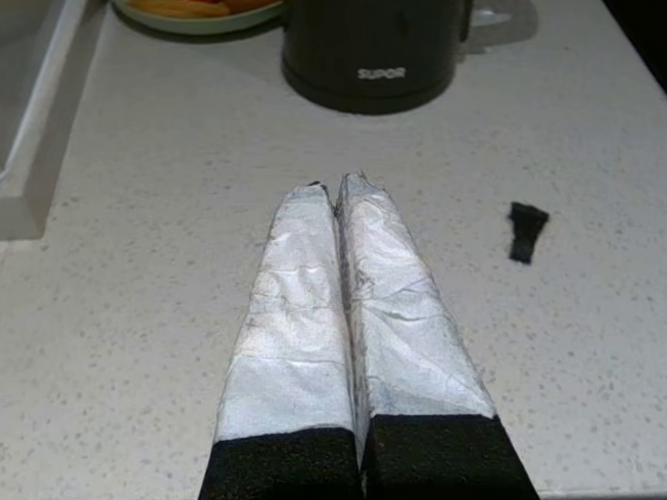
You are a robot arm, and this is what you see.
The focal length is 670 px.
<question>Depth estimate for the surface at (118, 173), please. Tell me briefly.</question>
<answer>Its depth is about 18.5 inches.</answer>
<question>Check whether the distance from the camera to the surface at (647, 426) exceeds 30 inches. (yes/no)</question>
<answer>no</answer>
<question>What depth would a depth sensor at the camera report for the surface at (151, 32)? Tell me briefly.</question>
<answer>Its depth is about 23.4 inches.</answer>
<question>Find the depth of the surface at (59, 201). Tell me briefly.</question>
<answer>That's 17.7 inches.</answer>
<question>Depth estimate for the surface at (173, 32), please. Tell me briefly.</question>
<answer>Depth: 22.5 inches.</answer>
